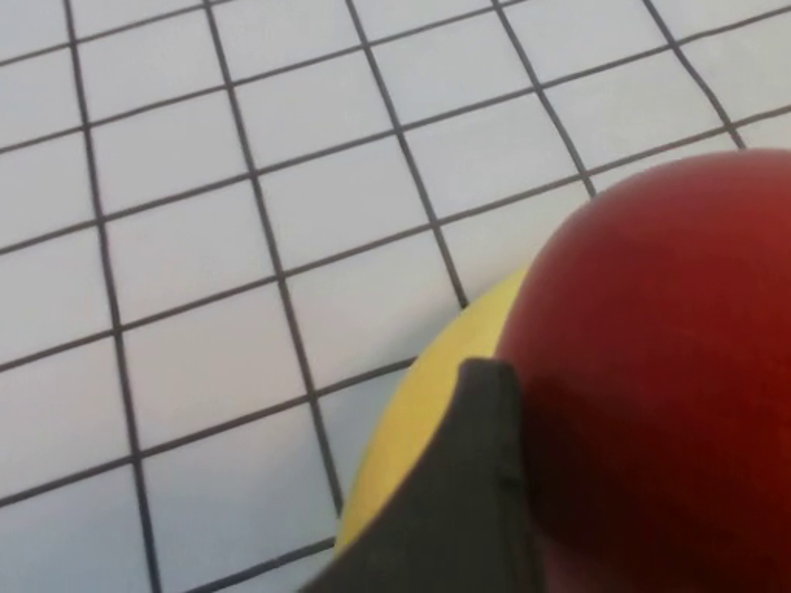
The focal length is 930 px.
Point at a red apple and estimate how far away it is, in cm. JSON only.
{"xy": [728, 341], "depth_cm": 8.7}
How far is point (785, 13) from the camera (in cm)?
32.2
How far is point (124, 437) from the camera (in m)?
0.263
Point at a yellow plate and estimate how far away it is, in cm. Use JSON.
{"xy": [415, 411], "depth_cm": 24.7}
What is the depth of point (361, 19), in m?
0.342
